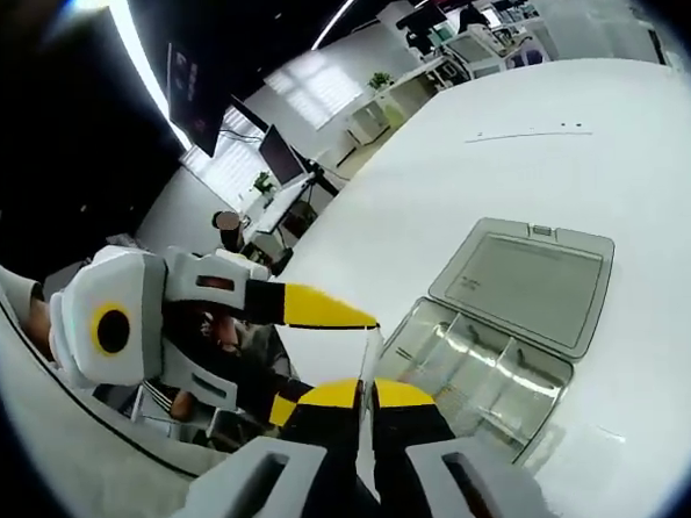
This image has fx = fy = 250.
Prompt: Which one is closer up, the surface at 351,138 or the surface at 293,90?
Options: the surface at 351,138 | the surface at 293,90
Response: the surface at 293,90

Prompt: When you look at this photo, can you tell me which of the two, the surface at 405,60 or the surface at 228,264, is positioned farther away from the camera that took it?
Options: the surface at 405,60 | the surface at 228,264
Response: the surface at 405,60

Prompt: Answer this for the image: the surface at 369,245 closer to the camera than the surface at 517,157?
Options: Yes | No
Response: No

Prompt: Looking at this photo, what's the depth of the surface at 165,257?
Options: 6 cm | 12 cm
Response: 12 cm

